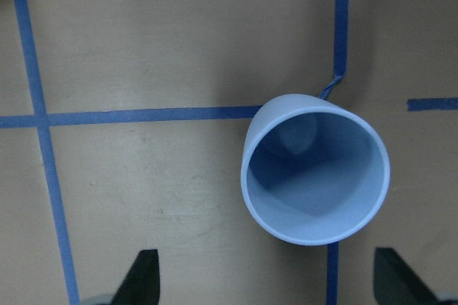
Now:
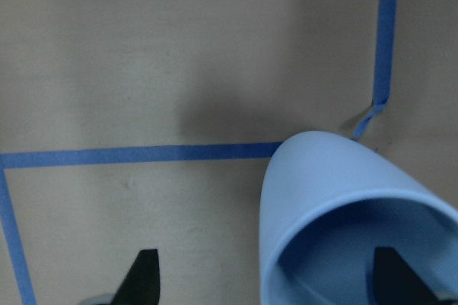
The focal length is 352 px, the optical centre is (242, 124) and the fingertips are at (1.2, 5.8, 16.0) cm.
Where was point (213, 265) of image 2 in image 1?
[211, 207]
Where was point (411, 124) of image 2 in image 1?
[364, 91]
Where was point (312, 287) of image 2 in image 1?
[283, 200]
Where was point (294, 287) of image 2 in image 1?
[270, 196]
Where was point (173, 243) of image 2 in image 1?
[180, 187]
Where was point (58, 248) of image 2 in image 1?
[89, 191]
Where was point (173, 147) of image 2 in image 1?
[181, 109]
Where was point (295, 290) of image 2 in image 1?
[271, 198]
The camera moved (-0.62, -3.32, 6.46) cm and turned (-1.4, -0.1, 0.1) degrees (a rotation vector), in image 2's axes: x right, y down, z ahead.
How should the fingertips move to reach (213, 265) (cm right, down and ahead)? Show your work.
In image 1: (211, 207)
Lens distortion: small
Corrected for the turn = (211, 207) rotated by (1.4, 0.1, -0.1) degrees = (212, 198)
Shift in y = 198 - 265 = -67 px
Pixels from centre = 198 - 124 = 74 px
Depth = (focal length × move down - pixels from centre × move ahead) / shift = (352 × (-3.32) - 74 × 6.46) / (-67) = (-1168.64 - 478.04) / (-67) = -1646.68 / (-67) = 24.6 cm
Right of the camera = (x - centre x) × depth / focal length = (213 - 242) × 24.6 / 352 = -2.0 cm
Down from the camera = (y - centre y) × depth / focal length = (265 - 124) × 24.6 / 352 = 9.9 cm
From the fingertips = (right, down, depth) - fingertips = (-2.0, 9.9, 24.6) - (1.2, 5.8, 16.0) = (-3.2, 4.1, 8.6) cm
Between the fingers? no
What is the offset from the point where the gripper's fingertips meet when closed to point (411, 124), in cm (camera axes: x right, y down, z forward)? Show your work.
In image 1: (364, 91)
Lens distortion: small
Corrected for the turn = (364, 91) rotated by (1.4, 0.1, -0.1) degrees = (365, 82)
Shift in x = 365 - 411 = -46 px
Pixels from centre = 365 - 242 = 123 px
Depth = (focal length × move right - pixels from centre × move ahead) / shift = (352 × (-0.62) - 123 × 6.46) / (-46) = (-218.24 - 794.58) / (-46) = -1012.82 / (-46) = 22.0 cm
Right of the camera = (x - centre x) × depth / focal length = (411 - 242) × 22.0 / 352 = 10.6 cm
Down from the camera = (y - centre y) × depth / focal length = (124 - 124) × 22.0 / 352 = 0.0 cm
From the fingertips = (right, down, depth) - fingertips = (10.6, 0.0, 22.0) - (1.2, 5.8, 16.0) = (9.4, -5.8, 6.0) cm
Between the fingers? no
